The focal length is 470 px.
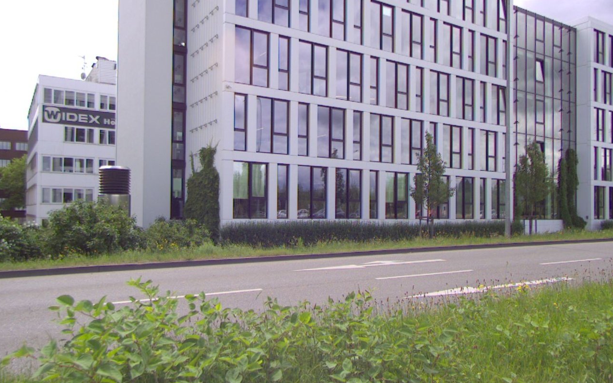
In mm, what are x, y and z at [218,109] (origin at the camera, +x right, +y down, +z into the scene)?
(-4720, -4202, 25070)

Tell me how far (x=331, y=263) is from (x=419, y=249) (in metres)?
4.74

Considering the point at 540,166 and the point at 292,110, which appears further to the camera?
the point at 540,166

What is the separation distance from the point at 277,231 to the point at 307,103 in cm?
768

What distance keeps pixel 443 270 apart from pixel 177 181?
2295cm

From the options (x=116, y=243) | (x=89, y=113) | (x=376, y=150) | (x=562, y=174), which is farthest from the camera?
(x=89, y=113)

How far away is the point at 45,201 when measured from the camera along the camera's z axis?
167 feet

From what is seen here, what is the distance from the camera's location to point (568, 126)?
46553mm

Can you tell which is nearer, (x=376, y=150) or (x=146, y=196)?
(x=146, y=196)

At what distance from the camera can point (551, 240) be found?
64.5 ft

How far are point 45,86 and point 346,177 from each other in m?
41.1

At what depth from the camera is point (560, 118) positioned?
1861 inches

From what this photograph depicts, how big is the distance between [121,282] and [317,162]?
66.4ft

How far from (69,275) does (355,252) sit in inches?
307

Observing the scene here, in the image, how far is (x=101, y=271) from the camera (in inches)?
378

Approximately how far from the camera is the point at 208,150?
25.9 m

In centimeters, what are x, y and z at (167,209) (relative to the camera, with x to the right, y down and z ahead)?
(-865, 107, 2882)

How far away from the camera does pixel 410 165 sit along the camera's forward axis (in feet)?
106

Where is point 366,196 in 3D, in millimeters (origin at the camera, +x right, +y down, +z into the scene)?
(3752, 287, 30131)

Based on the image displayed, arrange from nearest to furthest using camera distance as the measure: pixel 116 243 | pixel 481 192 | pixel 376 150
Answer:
pixel 116 243 → pixel 376 150 → pixel 481 192

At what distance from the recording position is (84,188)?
53.7 m

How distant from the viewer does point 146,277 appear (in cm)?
905

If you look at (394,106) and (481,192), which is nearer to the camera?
(394,106)
